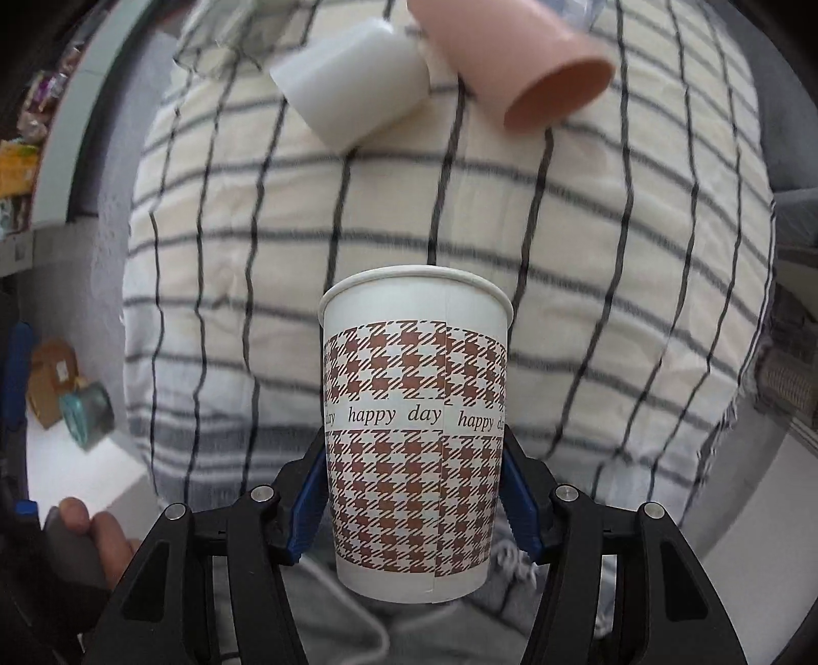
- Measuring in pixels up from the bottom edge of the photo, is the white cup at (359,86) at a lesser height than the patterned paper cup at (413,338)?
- no
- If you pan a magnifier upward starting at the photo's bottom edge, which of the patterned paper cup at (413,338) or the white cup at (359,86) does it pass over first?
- the patterned paper cup
